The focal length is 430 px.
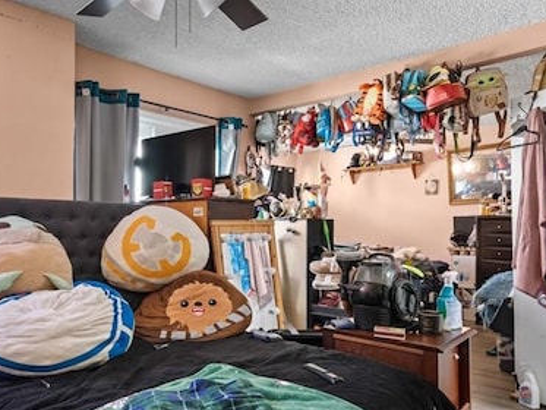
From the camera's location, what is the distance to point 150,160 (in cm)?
368

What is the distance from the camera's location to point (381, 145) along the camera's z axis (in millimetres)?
4190

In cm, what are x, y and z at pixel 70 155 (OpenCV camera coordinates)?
(-143, -35, 292)

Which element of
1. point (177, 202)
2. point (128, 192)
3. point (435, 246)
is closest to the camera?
point (177, 202)

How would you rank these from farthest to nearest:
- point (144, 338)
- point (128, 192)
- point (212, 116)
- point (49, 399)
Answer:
point (212, 116), point (128, 192), point (144, 338), point (49, 399)

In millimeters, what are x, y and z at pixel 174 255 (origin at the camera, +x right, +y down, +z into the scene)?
(-513, 263, 2173)

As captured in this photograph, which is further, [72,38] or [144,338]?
[72,38]

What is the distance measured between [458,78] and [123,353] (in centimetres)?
325

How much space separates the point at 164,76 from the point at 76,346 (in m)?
3.09

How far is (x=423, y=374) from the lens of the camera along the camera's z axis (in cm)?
168

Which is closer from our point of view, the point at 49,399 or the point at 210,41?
the point at 49,399

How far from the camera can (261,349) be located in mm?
1809

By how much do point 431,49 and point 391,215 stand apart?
10.4 feet

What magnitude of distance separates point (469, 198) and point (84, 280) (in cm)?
531

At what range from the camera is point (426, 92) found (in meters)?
3.65

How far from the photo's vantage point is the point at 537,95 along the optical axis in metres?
3.21

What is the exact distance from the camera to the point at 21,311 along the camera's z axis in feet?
4.80

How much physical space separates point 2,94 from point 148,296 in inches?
64.6

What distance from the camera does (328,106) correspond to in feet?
14.5

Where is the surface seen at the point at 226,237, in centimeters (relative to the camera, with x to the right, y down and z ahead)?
(-33, 23, 294)

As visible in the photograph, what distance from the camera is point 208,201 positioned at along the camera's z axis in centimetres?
281

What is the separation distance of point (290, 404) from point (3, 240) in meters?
1.45
